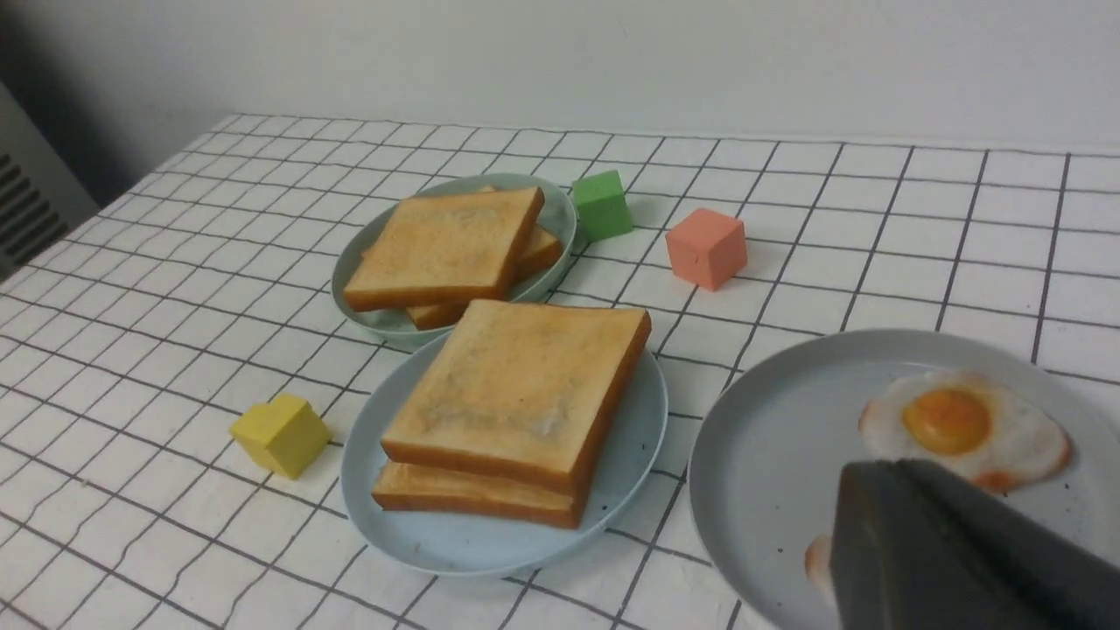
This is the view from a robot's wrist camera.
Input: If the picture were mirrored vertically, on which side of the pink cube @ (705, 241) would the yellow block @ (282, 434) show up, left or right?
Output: left
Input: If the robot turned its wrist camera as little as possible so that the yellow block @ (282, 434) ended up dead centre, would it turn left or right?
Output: left
